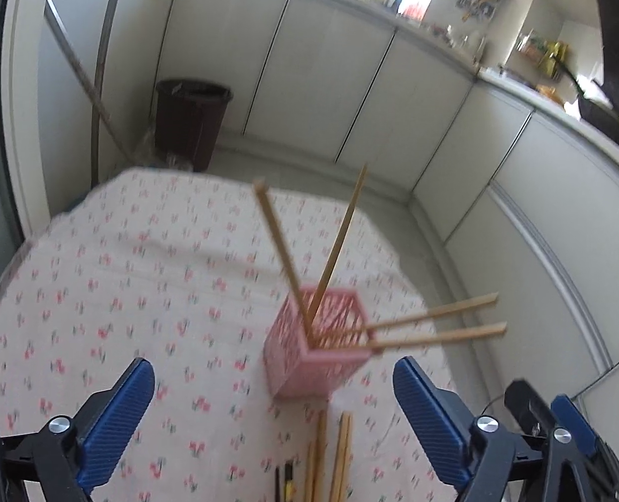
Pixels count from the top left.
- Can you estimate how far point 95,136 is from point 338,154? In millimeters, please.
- Somewhere around 959 millimeters.
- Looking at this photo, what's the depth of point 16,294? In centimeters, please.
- Its depth is about 23.1 centimeters.
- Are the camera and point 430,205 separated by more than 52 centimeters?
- Yes
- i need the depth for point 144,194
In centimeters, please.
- That's 43.8 centimeters.
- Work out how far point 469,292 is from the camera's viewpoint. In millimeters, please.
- Roughly 943 millimeters.
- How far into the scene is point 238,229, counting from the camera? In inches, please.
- 17.6 inches from the camera.
